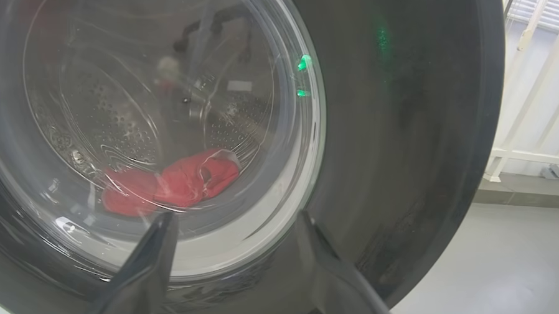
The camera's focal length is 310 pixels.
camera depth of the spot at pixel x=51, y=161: 1.0 ft
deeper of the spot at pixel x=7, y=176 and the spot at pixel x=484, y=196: the spot at pixel x=484, y=196
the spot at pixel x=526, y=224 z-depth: 4.4 ft
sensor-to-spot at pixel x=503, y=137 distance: 5.3 ft
